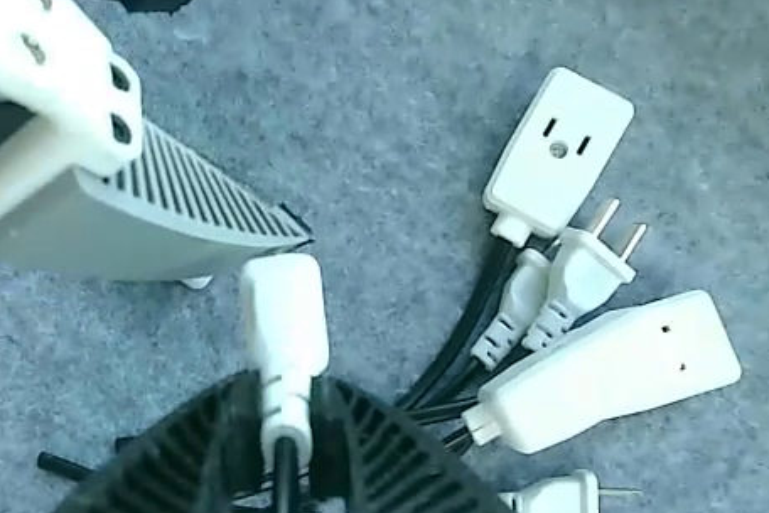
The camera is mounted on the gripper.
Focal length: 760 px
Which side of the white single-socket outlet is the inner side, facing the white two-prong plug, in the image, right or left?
Left.
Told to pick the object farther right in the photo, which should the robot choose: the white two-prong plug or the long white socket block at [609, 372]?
The long white socket block.
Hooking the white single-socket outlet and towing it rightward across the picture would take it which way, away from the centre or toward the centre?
Away from the centre.
